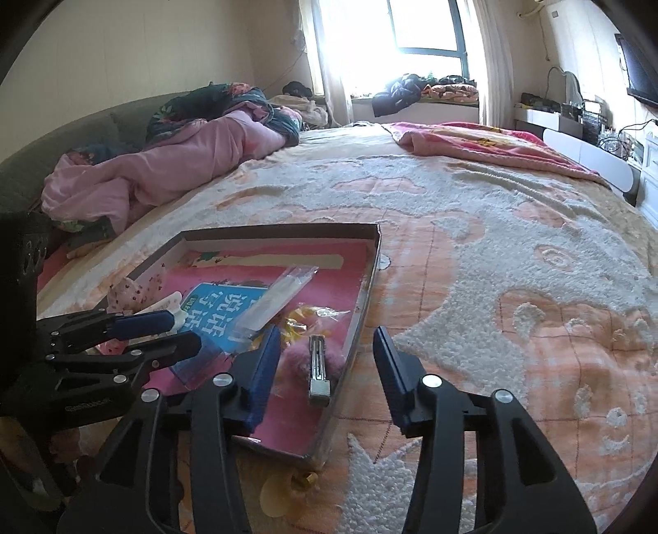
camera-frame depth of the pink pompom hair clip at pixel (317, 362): 13.1 centimeters.
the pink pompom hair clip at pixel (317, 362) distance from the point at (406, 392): 6.6 centimeters.
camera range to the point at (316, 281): 25.1 centimeters.
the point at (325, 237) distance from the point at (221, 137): 71.9 centimeters.
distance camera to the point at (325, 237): 28.0 centimeters.
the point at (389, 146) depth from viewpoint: 75.3 centimeters.
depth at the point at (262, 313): 18.5 centimeters.
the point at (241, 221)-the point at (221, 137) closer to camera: The point at (241, 221).
